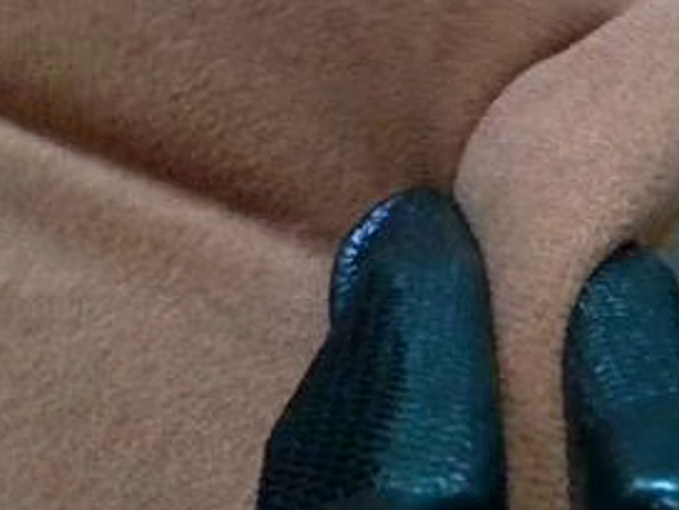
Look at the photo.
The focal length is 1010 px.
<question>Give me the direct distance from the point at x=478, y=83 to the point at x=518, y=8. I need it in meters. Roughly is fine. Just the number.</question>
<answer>0.01</answer>
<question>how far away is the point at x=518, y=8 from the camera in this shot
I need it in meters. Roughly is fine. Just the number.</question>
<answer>0.10</answer>
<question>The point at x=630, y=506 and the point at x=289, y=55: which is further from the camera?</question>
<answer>point at x=289, y=55</answer>
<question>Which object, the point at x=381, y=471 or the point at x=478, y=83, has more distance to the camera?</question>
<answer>point at x=478, y=83</answer>
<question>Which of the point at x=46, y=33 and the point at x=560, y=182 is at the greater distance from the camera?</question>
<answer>point at x=46, y=33</answer>
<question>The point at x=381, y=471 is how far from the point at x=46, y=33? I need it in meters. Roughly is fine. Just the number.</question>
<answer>0.07</answer>
